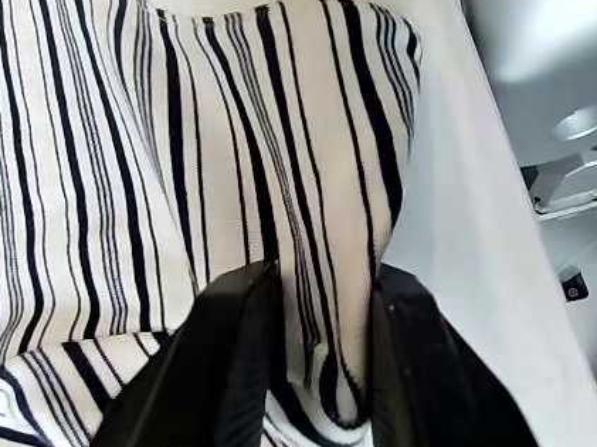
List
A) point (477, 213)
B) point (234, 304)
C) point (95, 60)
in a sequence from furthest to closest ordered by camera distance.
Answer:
1. point (95, 60)
2. point (477, 213)
3. point (234, 304)

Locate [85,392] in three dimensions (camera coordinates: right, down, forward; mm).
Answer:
(-53, 42, 108)

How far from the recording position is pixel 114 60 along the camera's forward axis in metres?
0.14

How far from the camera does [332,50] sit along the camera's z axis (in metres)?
0.11

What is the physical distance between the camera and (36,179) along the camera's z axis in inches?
5.63

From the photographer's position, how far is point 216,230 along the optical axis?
11.3 centimetres

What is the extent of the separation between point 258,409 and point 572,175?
0.20 meters

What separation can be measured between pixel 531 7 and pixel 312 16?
67 millimetres

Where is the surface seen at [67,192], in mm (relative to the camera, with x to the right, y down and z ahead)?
(-70, -9, 137)

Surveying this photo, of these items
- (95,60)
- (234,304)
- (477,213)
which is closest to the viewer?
(234,304)

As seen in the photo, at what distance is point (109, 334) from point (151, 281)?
0.02 metres

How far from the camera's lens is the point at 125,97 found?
0.14 meters

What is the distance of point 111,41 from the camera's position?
148 mm

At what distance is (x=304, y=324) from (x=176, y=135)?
0.07m

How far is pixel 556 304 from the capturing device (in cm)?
10.0

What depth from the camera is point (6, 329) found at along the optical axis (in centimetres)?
12.9

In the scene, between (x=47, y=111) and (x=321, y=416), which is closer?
(x=321, y=416)

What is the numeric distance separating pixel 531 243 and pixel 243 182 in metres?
0.07

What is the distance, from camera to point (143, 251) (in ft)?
0.41

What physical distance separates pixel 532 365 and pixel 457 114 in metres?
0.07

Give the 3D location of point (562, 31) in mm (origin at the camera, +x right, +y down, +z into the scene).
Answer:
(80, -58, 129)

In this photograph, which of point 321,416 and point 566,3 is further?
point 566,3

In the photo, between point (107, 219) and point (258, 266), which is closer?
point (258, 266)
